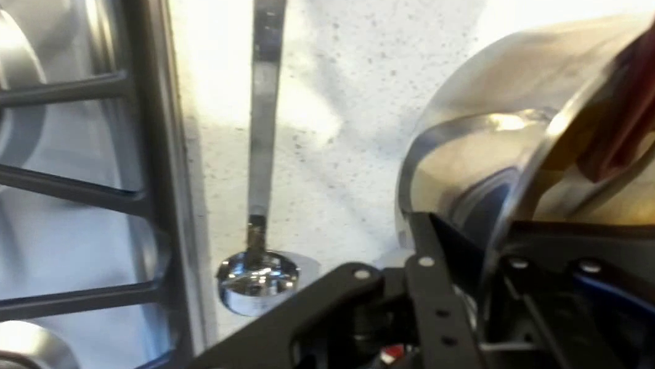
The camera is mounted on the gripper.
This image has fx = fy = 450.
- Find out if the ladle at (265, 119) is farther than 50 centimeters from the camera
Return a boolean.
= false
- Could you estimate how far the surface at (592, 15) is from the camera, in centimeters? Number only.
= 32.4
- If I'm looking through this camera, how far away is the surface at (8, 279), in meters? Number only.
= 0.307
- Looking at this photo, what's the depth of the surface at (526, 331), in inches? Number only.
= 3.5
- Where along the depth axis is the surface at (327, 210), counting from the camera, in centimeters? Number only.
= 34.3
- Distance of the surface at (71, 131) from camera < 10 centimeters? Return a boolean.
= false
